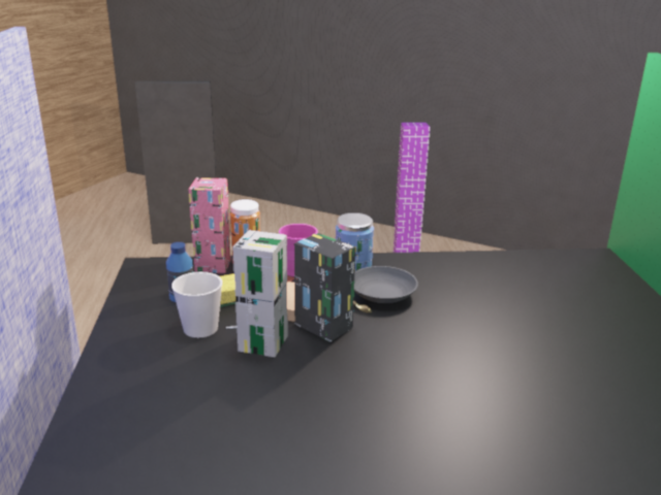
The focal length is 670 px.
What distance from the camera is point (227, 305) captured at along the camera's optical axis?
4.518ft

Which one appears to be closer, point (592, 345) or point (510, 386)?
point (510, 386)

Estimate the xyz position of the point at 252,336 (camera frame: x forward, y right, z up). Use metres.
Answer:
(1.206, -0.141, -0.161)

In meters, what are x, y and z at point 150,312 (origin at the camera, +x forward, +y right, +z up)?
(1.346, -0.362, -0.132)

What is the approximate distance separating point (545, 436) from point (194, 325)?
2.110 ft

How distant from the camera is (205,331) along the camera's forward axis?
49.75 inches

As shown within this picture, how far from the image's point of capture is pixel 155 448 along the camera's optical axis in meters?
0.995

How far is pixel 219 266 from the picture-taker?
4.927ft

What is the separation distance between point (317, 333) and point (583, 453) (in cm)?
51.0

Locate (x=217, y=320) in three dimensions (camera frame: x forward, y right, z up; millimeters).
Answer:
(1280, -216, -139)

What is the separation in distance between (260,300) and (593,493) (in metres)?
0.598

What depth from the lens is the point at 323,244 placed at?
1.236m

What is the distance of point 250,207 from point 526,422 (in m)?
0.739

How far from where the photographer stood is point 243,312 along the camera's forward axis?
1.189 m

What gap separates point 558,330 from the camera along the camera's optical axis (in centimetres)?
131.1

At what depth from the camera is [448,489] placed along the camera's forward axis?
3.047ft

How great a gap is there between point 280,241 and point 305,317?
0.642 feet

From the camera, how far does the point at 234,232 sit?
1495 mm

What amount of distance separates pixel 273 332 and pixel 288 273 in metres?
0.326
